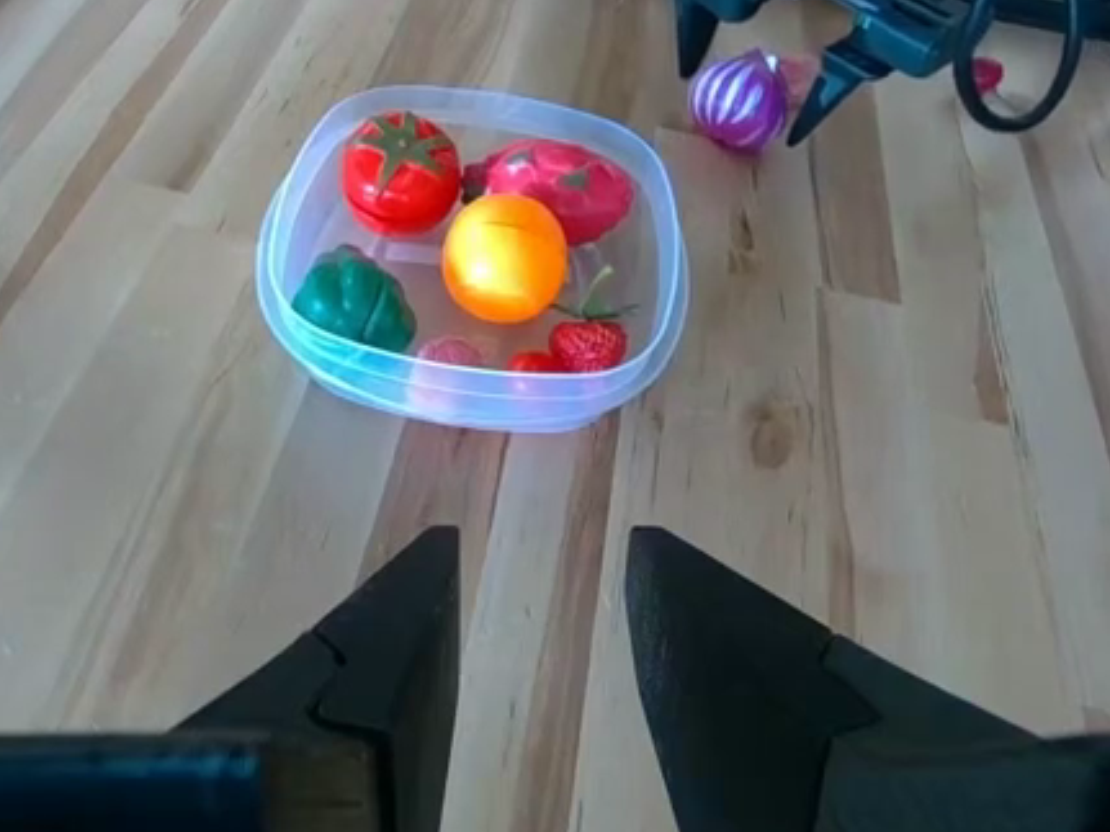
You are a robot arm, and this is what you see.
> Pulling the green pepper at pixel (x=348, y=300) toward the side edge of the photo it's farthest from: left or right?
Right
> If the column index for the strawberry at pixel (x=588, y=338) were accidentally copied from the tomato at pixel (x=400, y=163), would it be too small or too large, with columns numbered left to right?
Too small
> Which of the strawberry at pixel (x=588, y=338) or the tomato at pixel (x=400, y=163) would a wiper moving upward from the image's bottom border reach sooner?
The strawberry
> Is it true that the green pepper at pixel (x=348, y=300) is anywhere but the right half of the image?
Yes
